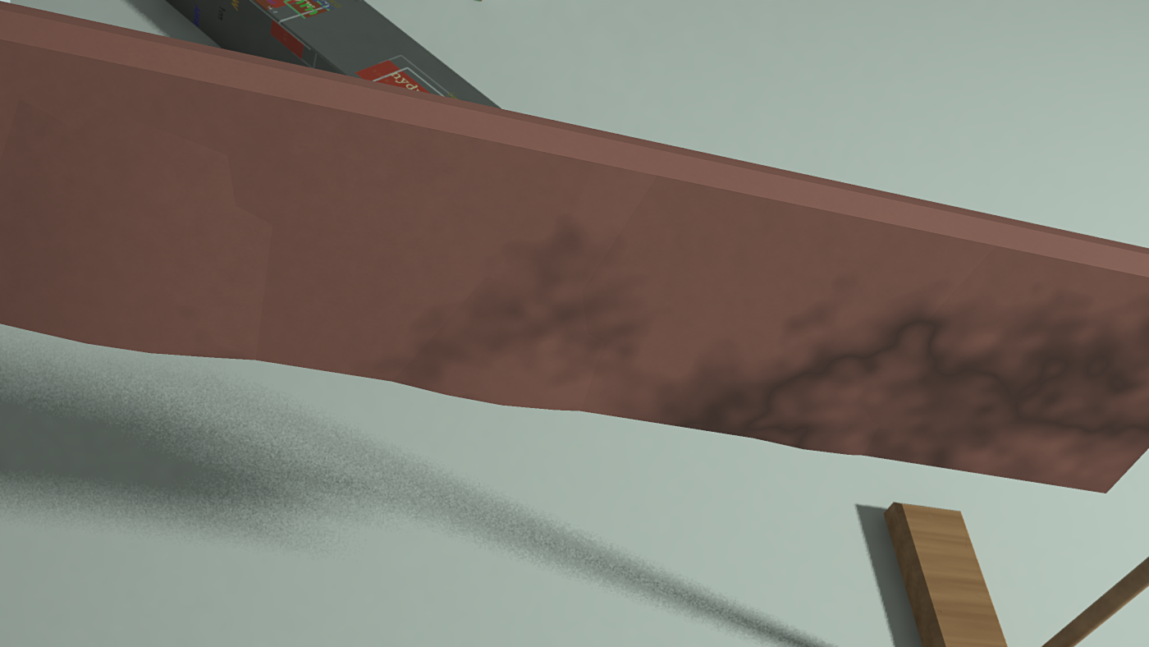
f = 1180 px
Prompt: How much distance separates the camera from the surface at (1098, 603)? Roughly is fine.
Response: 14in

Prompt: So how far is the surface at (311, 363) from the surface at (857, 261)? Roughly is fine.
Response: 4in

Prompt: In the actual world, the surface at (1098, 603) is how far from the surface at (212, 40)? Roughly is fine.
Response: 17in

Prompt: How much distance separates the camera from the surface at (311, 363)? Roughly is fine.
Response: 10in

